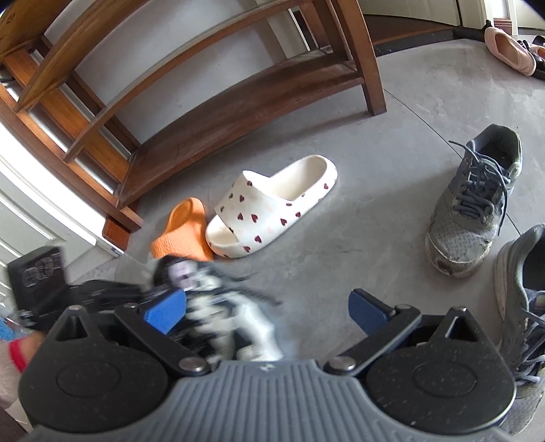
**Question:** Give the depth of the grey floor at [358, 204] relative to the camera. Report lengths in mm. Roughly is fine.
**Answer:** 369 mm

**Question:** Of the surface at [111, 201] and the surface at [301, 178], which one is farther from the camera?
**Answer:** The surface at [111, 201]

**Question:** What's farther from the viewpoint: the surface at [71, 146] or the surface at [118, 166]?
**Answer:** The surface at [118, 166]

